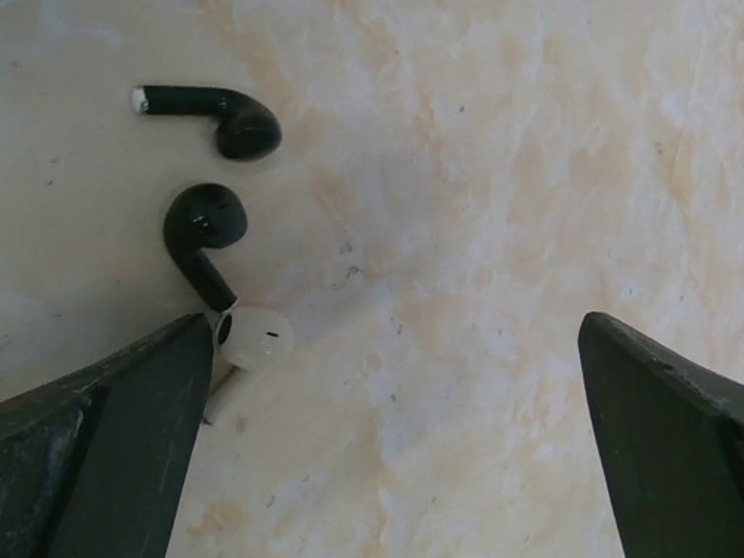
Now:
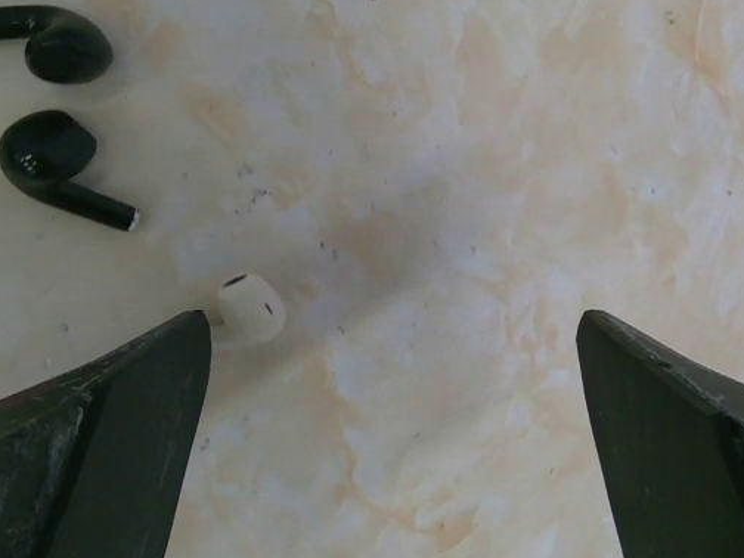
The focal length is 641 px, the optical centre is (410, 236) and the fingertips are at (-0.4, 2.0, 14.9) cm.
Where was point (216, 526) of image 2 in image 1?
out of view
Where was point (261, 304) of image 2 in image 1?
[340, 372]
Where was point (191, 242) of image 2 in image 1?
[294, 310]
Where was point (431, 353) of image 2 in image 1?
[455, 424]
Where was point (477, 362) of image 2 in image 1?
[487, 434]
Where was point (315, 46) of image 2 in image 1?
[415, 145]
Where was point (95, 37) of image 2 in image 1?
[274, 125]
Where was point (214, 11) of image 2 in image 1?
[349, 107]
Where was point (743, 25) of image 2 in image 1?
[705, 159]
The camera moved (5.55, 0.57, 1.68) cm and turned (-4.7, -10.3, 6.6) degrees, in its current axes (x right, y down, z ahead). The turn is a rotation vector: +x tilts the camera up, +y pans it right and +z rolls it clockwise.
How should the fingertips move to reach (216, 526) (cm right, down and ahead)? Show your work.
In image 1: out of view, so can't triangulate
Depth ≈ 17.3 cm
Right of the camera = (x - centre x) * depth / focal length = (216 - 410) * 17.3 / 641 = -5.2 cm
Down from the camera = (y - centre y) * depth / focal length = (526 - 236) * 17.3 / 641 = 7.8 cm
From the fingertips = (right, down, depth) - fingertips = (-5.2, 7.8, 17.3) - (-0.4, 2.0, 14.9) = (-4.8, 5.8, 2.4) cm
Is that point where the fingertips would close? no
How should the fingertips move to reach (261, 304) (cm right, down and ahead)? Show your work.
In image 1: (340, 372)
Lens distortion: small
Corrected for the turn = (340, 372) rotated by (4.7, 10.3, -6.6) degrees = (468, 318)
Shift in x = 468 - 261 = 207 px
Pixels from centre = 468 - 410 = 58 px
Depth = (focal length * move right - pixels from centre * move ahead) / shift = (641 * 5.55 - 58 * 1.68) / 207 = (3557.55 - 97.44) / 207 = 3460.11 / 207 = 16.7 cm
Right of the camera = (x - centre x) * depth / focal length = (261 - 410) * 16.7 / 641 = -3.9 cm
Down from the camera = (y - centre y) * depth / focal length = (304 - 236) * 16.7 / 641 = 1.8 cm
From the fingertips = (right, down, depth) - fingertips = (-3.9, 1.8, 16.7) - (-0.4, 2.0, 14.9) = (-3.5, -0.2, 1.8) cm
Is that point where the fingertips would close? maybe
